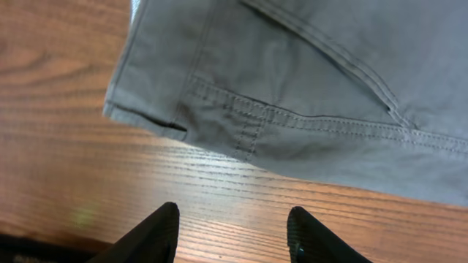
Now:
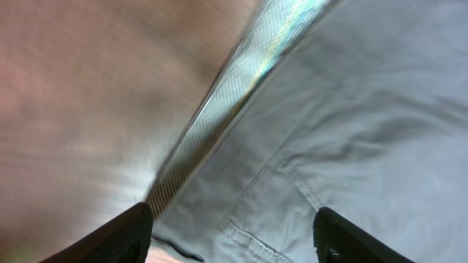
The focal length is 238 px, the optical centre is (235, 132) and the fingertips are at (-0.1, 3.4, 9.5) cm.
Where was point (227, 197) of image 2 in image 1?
[183, 49]
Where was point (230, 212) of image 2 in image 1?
[193, 68]
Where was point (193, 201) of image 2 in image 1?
[141, 57]
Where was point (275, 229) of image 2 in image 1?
[255, 77]
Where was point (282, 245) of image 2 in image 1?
[272, 95]
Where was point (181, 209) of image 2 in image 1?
[130, 67]
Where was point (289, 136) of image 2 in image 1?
out of view
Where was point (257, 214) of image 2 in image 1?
[226, 63]
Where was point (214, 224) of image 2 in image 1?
[181, 87]
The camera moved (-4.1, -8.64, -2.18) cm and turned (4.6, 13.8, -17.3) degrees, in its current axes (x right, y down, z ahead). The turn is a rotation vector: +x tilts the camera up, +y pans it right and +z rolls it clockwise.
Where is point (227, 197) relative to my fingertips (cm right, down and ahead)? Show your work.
Same point in image 1: (183, 49)
Lens distortion: small
Corrected for the turn = (183, 49) rotated by (-4.6, -13.8, 17.3) degrees = (148, 44)
Parallax in y = 44 - 197 = -153 px
Pixels from centre = 44 - 132 = -88 px
Depth = (focal length * move down - pixels from centre * move ahead) / parallax = (238 * (-8.64) - (-88) * (-2.18)) / (-153) = (-2056.32 - 191.84) / (-153) = -2248.16 / (-153) = 14.7 cm
Right of the camera = (x - centre x) * depth / focal length = (227 - 235) * 14.7 / 238 = -0.5 cm
Down from the camera = (y - centre y) * depth / focal length = (197 - 132) * 14.7 / 238 = 4.0 cm
Offset = (right, down, depth) - fingertips = (-0.5, 4.0, 14.7) - (-0.1, 3.4, 9.5) = (-0.4, 0.6, 5.2) cm
Between the fingers? no
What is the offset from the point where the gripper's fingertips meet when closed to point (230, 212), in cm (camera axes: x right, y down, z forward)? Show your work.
Same point in image 1: (193, 68)
Lens distortion: small
Corrected for the turn = (193, 68) rotated by (-4.6, -13.8, 17.3) degrees = (152, 66)
Parallax in y = 66 - 212 = -146 px
Pixels from centre = 66 - 132 = -66 px
Depth = (focal length * move down - pixels from centre * move ahead) / parallax = (238 * (-8.64) - (-66) * (-2.18)) / (-146) = (-2056.32 - 143.88) / (-146) = -2200.2 / (-146) = 15.1 cm
Right of the camera = (x - centre x) * depth / focal length = (230 - 235) * 15.1 / 238 = -0.3 cm
Down from the camera = (y - centre y) * depth / focal length = (212 - 132) * 15.1 / 238 = 5.1 cm
Offset = (right, down, depth) - fingertips = (-0.3, 5.1, 15.1) - (-0.1, 3.4, 9.5) = (-0.2, 1.7, 5.6) cm
Between the fingers? no
